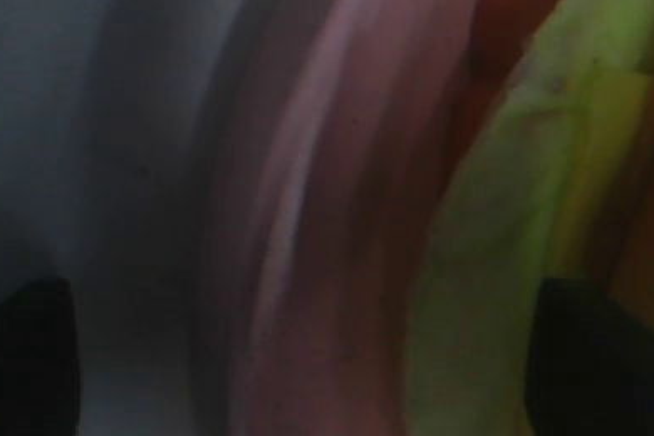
* **the round pink plate at x=332, y=175 height off gripper centerline, wrist view:** 13mm up.
* **TCP vertical move in camera frame for the sandwich at x=550, y=192:** Up.
* **the round pink plate at x=332, y=175 lateral displacement from the fingertips:** 6mm to the right.
* **fingers to the round pink plate at x=332, y=175 forward along the gripper's axis:** 30mm.
* **depth at the sandwich at x=550, y=192:** 143mm.
